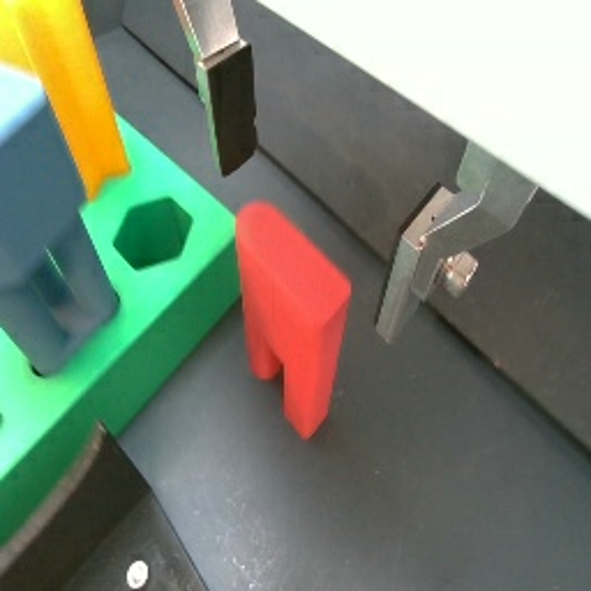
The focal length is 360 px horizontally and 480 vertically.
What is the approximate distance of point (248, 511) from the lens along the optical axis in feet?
0.691

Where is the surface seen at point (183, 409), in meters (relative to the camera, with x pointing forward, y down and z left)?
(0.238, 0.057, 0.070)

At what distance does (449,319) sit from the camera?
0.265 metres

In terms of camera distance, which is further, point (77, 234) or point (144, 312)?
point (144, 312)

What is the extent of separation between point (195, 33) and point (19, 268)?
9.8 centimetres

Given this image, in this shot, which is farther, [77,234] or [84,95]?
[84,95]

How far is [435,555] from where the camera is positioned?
20.2 centimetres

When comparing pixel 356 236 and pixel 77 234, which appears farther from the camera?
pixel 356 236

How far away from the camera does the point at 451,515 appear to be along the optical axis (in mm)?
212

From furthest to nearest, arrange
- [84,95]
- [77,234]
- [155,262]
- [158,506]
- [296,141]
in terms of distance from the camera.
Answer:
[296,141] > [155,262] > [84,95] > [158,506] > [77,234]

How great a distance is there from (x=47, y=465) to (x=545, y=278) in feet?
1.012

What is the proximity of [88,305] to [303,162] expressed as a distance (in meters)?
0.205

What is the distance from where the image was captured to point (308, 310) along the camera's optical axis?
15.4 cm

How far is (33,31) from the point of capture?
0.624 ft

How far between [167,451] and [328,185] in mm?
204

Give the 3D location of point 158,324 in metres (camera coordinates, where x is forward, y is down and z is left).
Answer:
(0.216, 0.013, 0.078)

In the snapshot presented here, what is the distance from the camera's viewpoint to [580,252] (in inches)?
8.76

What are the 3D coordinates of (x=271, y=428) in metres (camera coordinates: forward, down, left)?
(0.234, 0.065, 0.011)

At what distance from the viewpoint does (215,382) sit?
0.248 metres

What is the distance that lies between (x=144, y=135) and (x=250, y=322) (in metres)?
0.247

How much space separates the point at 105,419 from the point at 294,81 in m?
0.263

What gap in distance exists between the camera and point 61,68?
0.210m

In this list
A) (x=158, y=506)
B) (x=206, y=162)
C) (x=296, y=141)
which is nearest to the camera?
(x=158, y=506)
